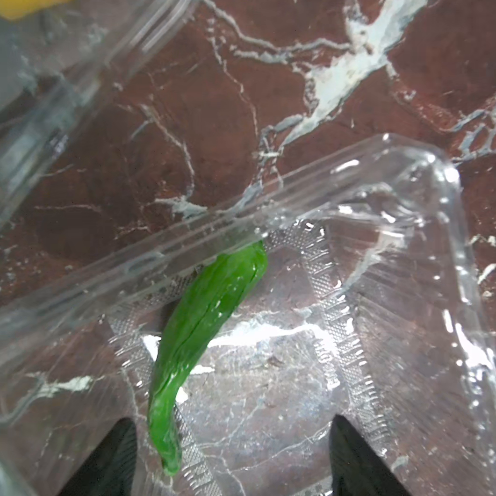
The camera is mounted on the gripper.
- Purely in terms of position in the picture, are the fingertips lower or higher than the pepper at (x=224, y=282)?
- Lower.
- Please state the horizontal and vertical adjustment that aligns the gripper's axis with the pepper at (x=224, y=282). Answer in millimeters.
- Left by 3 millimeters, then up by 25 millimeters.
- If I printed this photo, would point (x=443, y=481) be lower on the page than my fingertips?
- Yes.
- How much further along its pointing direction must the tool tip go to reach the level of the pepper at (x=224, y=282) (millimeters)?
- Roughly 37 millimeters.
